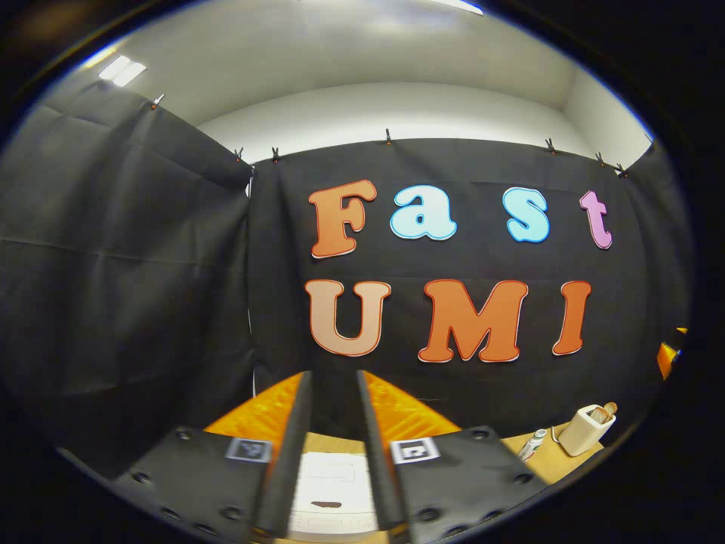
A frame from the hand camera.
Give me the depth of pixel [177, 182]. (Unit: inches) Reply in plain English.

In this image, the depth of pixel [177, 182] is roughly 24 inches.

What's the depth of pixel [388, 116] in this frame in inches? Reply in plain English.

As far as I can tell, pixel [388, 116] is 49 inches from the camera.

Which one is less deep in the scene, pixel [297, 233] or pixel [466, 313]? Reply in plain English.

Measured from the camera, the closer of pixel [297, 233] and pixel [466, 313] is pixel [466, 313].

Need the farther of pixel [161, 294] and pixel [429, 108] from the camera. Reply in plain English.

Comparing pixel [161, 294] with pixel [429, 108], the object at greater depth is pixel [429, 108].

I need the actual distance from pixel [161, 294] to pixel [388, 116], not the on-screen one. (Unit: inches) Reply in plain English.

distance from pixel [161, 294] to pixel [388, 116] is roughly 63 inches

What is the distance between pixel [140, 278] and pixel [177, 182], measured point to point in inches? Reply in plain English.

The Euclidean distance from pixel [140, 278] to pixel [177, 182] measures 16 inches.

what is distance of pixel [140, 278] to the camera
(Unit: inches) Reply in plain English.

Pixel [140, 278] lies at roughly 18 inches from the camera.

